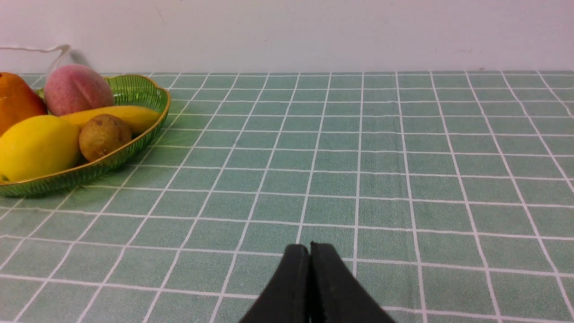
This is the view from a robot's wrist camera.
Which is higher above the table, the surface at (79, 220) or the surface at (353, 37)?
The surface at (353, 37).
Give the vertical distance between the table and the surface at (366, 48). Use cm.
About 3.7 cm.
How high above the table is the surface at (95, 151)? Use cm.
About 3.5 cm.
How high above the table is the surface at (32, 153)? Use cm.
About 4.9 cm.
